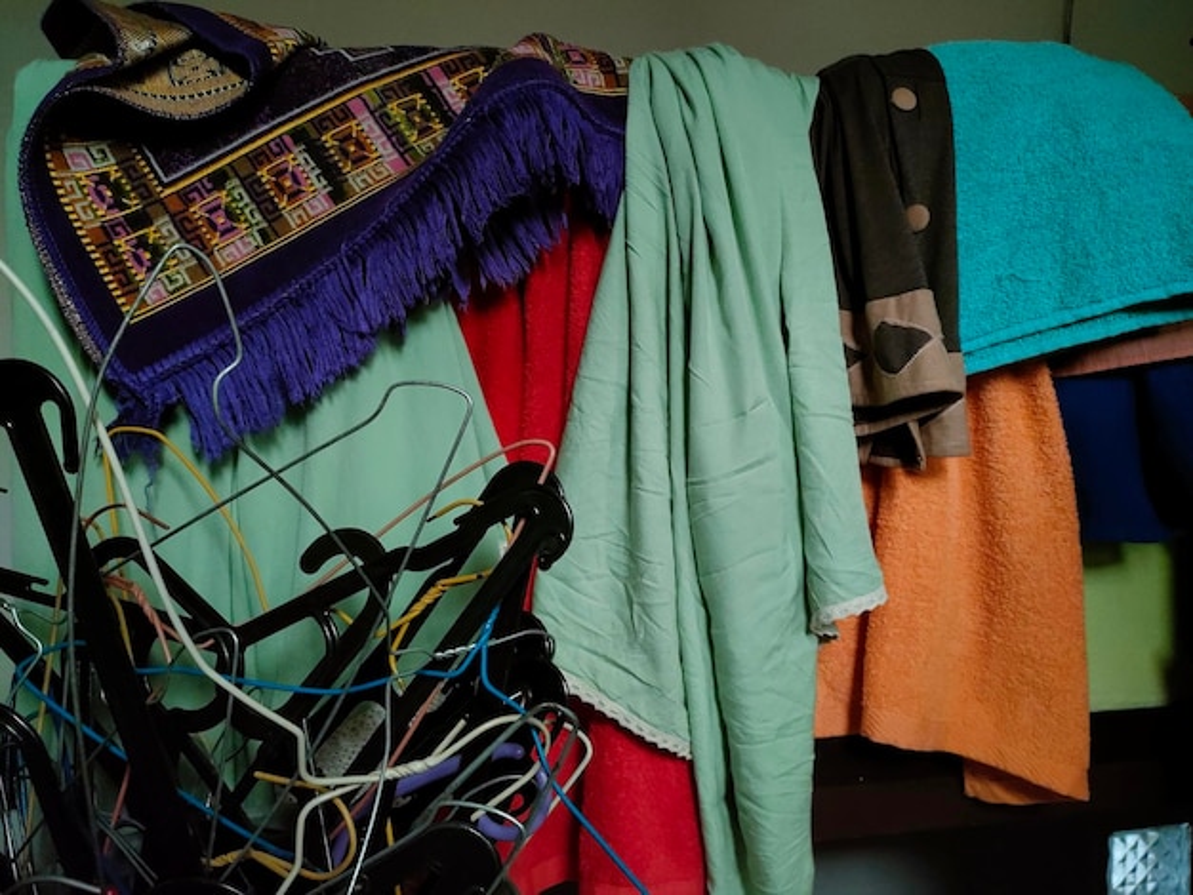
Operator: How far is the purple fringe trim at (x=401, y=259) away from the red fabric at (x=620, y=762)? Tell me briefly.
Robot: Close to 53.9 cm.
